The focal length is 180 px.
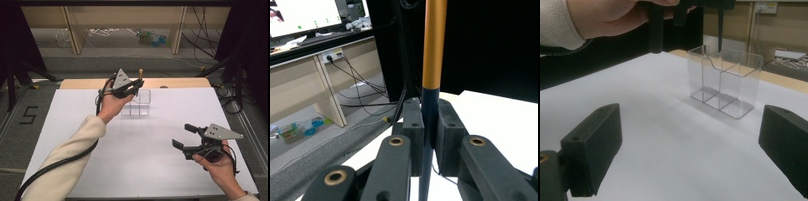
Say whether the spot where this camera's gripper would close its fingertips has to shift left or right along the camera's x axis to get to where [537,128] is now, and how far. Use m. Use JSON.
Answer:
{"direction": "right", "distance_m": 0.245}

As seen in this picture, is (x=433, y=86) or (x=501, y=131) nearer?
(x=433, y=86)

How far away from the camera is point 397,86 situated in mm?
1500

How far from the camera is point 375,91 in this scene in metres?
2.239

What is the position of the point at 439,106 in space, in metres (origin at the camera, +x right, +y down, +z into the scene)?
(0.019, 0.003, 0.096)

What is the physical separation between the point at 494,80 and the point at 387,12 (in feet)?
2.678

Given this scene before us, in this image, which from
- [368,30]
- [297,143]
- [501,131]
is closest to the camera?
[501,131]

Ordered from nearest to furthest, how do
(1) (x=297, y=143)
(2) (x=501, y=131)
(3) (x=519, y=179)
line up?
(3) (x=519, y=179), (2) (x=501, y=131), (1) (x=297, y=143)

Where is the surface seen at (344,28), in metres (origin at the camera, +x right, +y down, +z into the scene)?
(-0.545, -0.663, 1.697)

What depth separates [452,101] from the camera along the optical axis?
0.495 m

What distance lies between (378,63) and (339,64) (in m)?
0.392

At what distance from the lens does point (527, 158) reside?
28.8cm

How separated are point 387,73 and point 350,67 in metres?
0.361

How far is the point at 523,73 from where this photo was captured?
86.4cm

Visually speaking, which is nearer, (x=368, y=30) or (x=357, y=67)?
(x=368, y=30)

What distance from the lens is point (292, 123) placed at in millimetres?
1742

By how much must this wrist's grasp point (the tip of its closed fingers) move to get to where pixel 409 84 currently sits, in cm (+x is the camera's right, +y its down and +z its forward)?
(2.9, -13.4, 129.7)

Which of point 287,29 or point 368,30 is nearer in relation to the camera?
point 368,30

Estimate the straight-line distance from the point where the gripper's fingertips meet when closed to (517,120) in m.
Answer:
0.342

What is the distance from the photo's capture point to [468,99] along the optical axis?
477 millimetres

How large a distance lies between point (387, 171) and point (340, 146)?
60.34 inches

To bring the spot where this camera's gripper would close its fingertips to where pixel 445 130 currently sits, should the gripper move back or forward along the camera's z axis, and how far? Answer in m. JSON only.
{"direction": "back", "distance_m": 0.036}

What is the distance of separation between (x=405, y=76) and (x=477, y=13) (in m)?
0.676

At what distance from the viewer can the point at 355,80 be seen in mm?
1627

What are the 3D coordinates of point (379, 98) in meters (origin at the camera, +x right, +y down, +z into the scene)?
(-0.277, -0.024, 2.065)

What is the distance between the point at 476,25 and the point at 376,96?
56.21 inches

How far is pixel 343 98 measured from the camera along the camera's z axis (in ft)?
7.219
